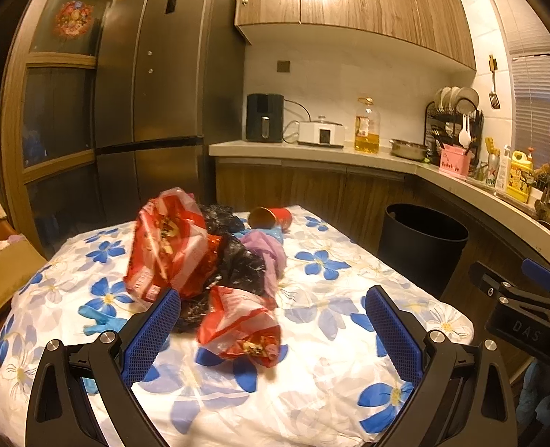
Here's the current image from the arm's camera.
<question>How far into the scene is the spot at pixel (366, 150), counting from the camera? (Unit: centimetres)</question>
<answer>121.4 cm</answer>
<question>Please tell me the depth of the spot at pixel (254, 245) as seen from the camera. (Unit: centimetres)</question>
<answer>32.0 cm</answer>
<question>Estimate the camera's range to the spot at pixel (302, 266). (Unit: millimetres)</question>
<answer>380 mm</answer>
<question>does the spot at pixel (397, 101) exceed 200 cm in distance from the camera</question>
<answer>no</answer>
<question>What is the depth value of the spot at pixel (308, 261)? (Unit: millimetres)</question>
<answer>397 mm</answer>
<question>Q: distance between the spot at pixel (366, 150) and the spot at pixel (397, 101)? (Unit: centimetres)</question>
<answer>52.7 cm</answer>
